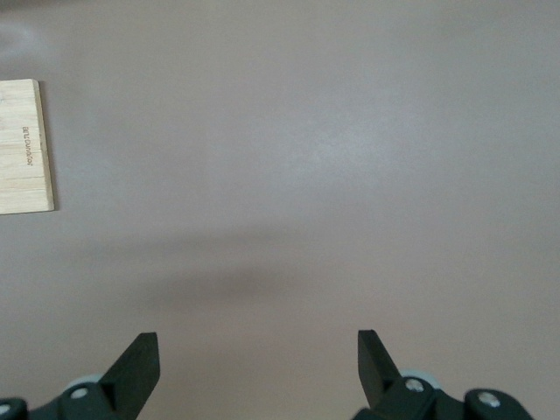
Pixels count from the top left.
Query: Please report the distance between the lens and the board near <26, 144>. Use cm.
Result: 60.5cm
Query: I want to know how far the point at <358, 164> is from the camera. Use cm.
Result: 61.7cm
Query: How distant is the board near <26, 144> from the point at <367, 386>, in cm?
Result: 71.1cm
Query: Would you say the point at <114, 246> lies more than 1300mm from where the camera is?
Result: no
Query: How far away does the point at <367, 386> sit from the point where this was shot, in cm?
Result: 12.9cm
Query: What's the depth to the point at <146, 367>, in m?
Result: 0.137m
